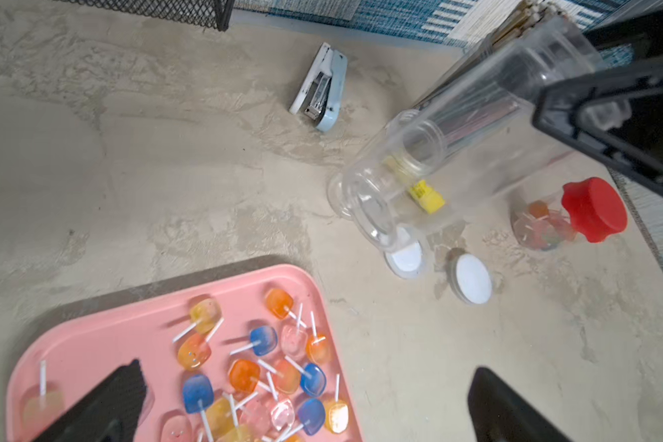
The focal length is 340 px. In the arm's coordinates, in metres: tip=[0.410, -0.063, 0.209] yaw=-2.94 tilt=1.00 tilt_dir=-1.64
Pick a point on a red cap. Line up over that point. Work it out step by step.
Red cap: pixel (591, 199)
Going straight down, the gripper lands at: (208, 382)
Offset right in the image ≈ 0.392 m
Offset up in the image ≈ 0.172 m
Image right, in the arm's axes = (cos(yaw), sin(yaw)) = (cos(-2.94), sin(-2.94)) = (-0.980, -0.200)
Image up, in the arm's axes = (-sin(yaw), cos(yaw)) = (0.200, -0.980)
Move = offset right × image right + offset up × image up = 0.392 × (-0.980, -0.200) + 0.172 × (0.200, -0.980) = (-0.350, -0.247) m
Goal = tip + move = (0.410, -0.063) + (-0.350, -0.247) = (0.060, -0.310) m
Distance to move = √((-0.350)² + (-0.247)²) = 0.428 m
Lined up already (within 0.02 m)? 0.428 ≥ 0.02, so no
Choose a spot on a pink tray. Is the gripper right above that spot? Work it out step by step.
Pink tray: pixel (87, 346)
Going straight down, the gripper lands at: (208, 382)
Offset right in the image ≈ -0.081 m
Offset up in the image ≈ 0.020 m
Image right, in the arm's axes = (cos(yaw), sin(yaw)) = (cos(-2.94), sin(-2.94)) = (-0.980, -0.200)
Image up, in the arm's axes = (-sin(yaw), cos(yaw)) = (0.200, -0.980)
Move = offset right × image right + offset up × image up = -0.081 × (-0.980, -0.200) + 0.020 × (0.200, -0.980) = (0.083, -0.003) m
Goal = tip + move = (0.410, -0.063) + (0.083, -0.003) = (0.493, -0.066) m
Distance to move = √(0.083² + (-0.003)²) = 0.083 m
Lined up (within 0.02 m)? 0.083 ≥ 0.02, so no
